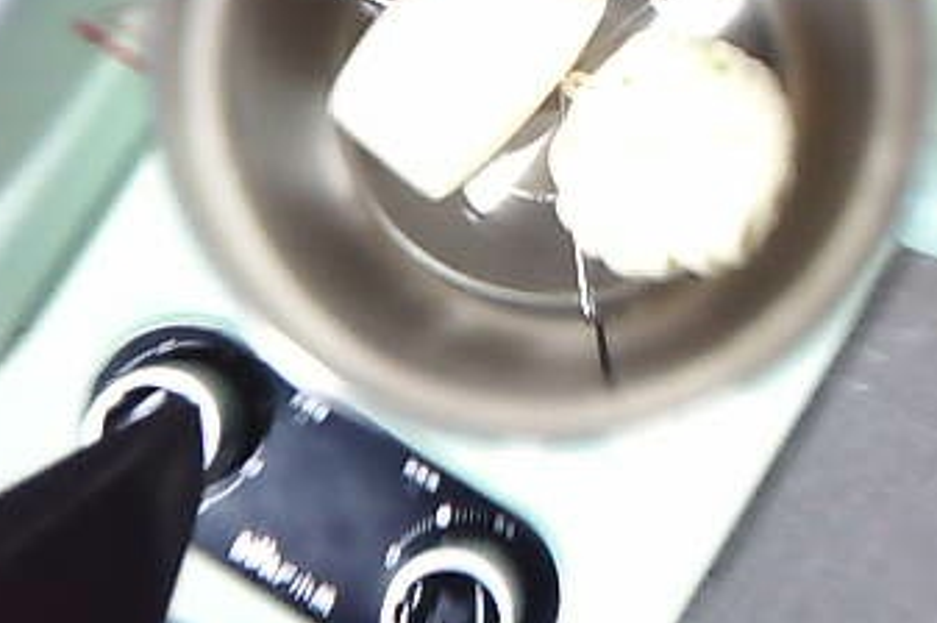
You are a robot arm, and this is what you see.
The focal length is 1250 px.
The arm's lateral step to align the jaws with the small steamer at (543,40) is 0.022 meters left.
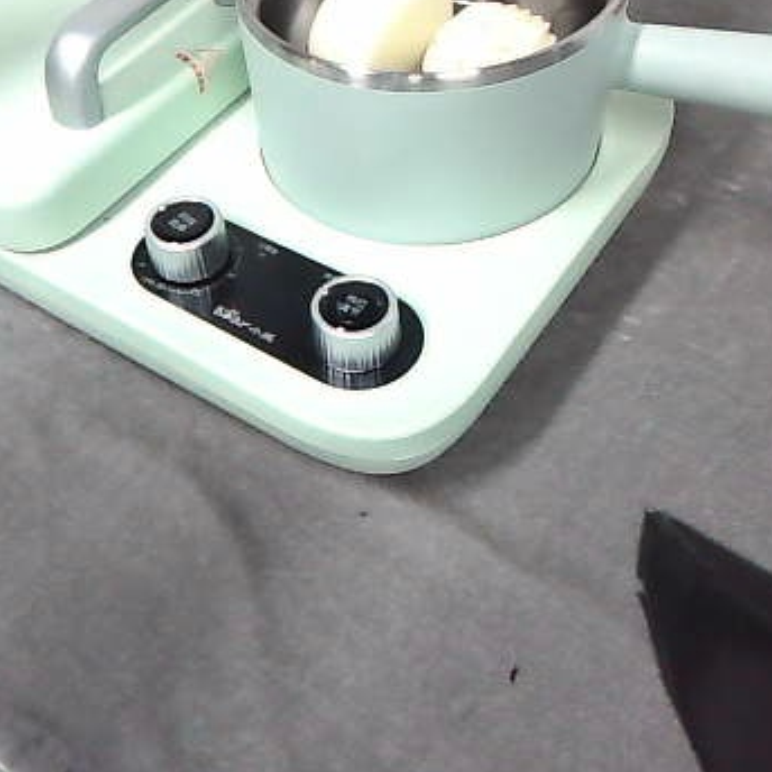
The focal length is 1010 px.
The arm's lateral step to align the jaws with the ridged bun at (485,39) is 0.079 meters right.
